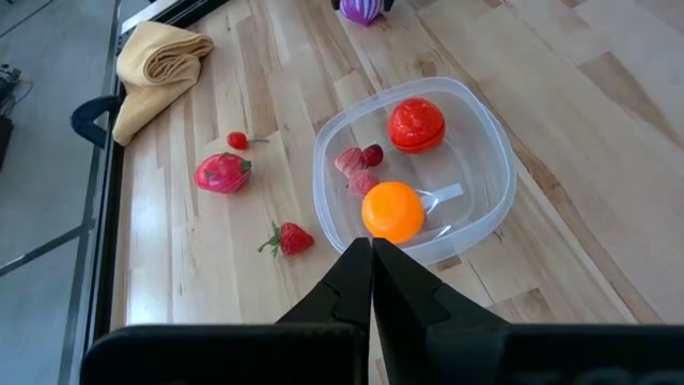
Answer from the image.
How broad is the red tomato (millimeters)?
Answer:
Roughly 51 millimetres
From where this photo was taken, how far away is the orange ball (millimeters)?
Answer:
Roughly 285 millimetres
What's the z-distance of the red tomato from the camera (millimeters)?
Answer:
Roughly 308 millimetres
